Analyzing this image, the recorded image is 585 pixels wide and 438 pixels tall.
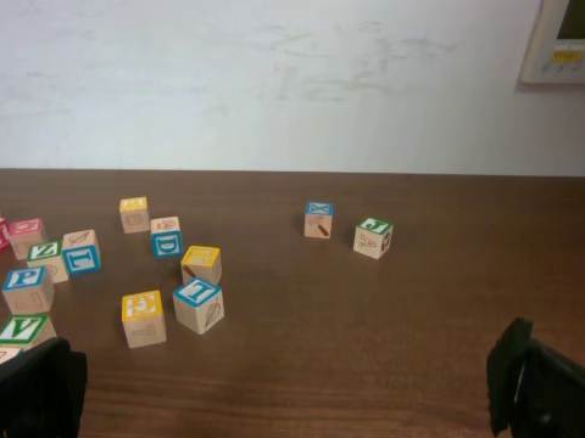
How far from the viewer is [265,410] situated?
10.69 inches

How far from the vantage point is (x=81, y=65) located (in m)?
0.548

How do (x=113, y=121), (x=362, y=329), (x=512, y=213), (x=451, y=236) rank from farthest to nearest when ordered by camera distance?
(x=113, y=121) > (x=512, y=213) > (x=451, y=236) > (x=362, y=329)

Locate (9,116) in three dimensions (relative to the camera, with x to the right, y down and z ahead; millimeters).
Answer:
(-439, -160, 580)

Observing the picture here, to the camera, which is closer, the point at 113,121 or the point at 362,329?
the point at 362,329

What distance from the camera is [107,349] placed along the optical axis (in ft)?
1.014

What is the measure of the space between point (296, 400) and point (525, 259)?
0.312 m

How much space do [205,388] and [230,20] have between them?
1.520 feet

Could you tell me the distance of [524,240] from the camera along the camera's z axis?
48.1 centimetres

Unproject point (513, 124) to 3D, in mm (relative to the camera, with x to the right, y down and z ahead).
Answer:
(332, -142, 614)

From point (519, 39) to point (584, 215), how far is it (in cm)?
25.2

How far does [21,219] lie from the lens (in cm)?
48.2

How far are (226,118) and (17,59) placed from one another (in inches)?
12.21

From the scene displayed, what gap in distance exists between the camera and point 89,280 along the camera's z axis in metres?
0.384

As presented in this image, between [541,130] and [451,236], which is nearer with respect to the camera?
[451,236]

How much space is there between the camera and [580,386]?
2.84 inches

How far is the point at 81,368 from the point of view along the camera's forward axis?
9.0 cm

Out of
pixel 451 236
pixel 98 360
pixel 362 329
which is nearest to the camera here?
pixel 98 360

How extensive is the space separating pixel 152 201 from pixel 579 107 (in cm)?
63.3

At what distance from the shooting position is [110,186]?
1.873 ft

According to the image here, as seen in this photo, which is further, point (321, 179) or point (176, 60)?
point (321, 179)

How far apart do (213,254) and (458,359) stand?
8.94 inches

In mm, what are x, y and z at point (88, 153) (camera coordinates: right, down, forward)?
(-329, -105, 615)
